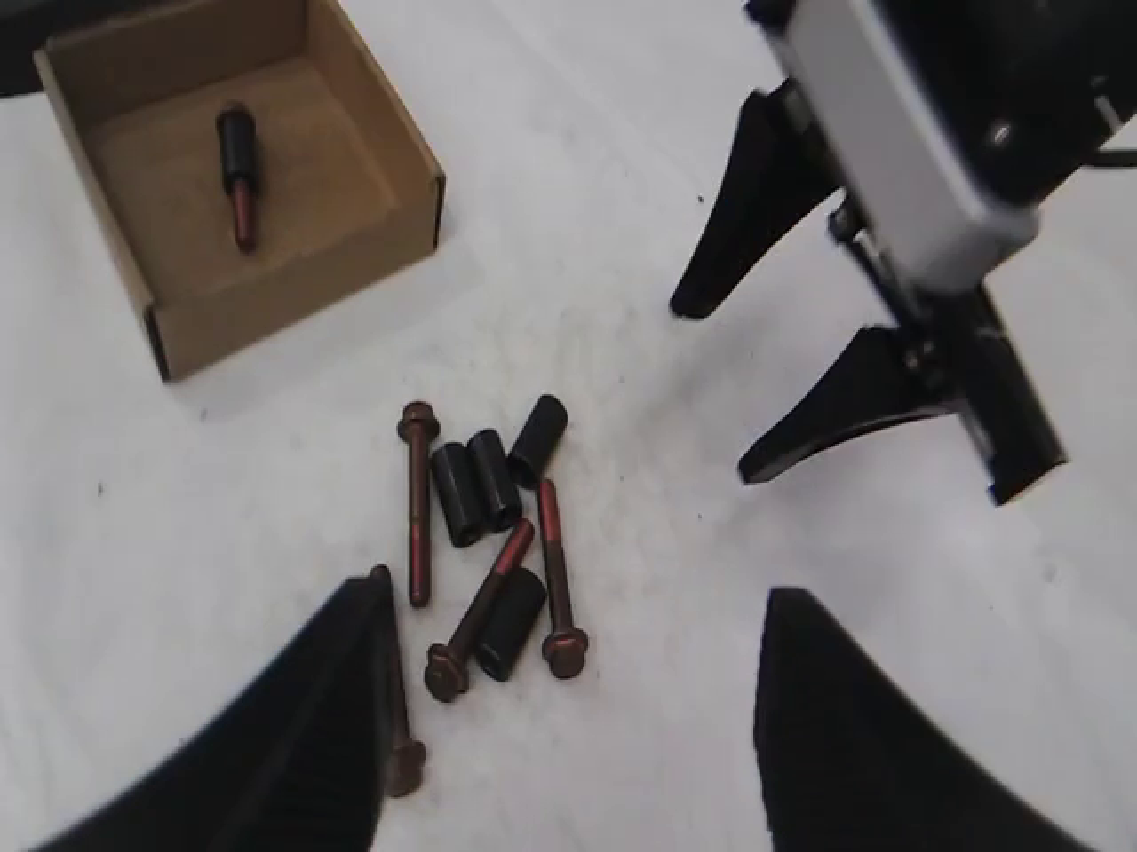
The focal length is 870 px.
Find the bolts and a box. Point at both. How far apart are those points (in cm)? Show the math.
Bolts: pixel (418, 506), depth ~ 32.5 cm
Box: pixel (304, 267), depth ~ 32.9 cm
Gap across the image ~ 9.9 cm
Depth gap = 32.9 - 32.5 = 0.4 cm
Straight-line distance = sqrt(gap across the image**2 + depth gap**2) = sqrt(9.9**2 + 0.4**2) = 9.9 cm
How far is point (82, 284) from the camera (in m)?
0.355
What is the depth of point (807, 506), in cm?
35.5
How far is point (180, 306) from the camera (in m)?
0.308
